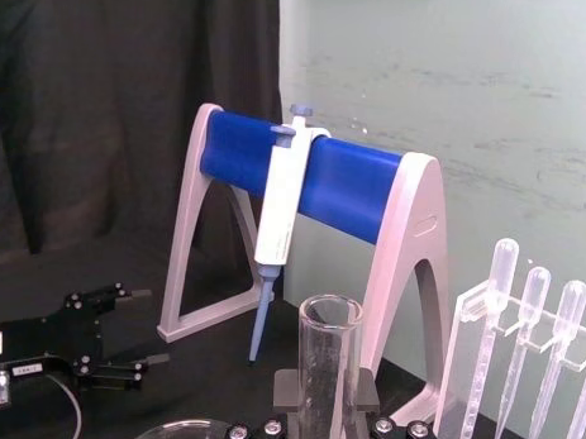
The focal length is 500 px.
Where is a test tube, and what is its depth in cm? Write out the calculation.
Position in the image: (324, 368)
Endpoints: (299, 391), (356, 391)
Apparent span = 356 − 299 = 57 px
True span ≈ 1.6 cm
Depth = focal length × true span ÷ apparent span = 500 × 1.6 ÷ 57 = 14.0 cm
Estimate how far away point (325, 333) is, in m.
0.139
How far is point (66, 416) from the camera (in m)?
0.489
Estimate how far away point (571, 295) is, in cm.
29.7
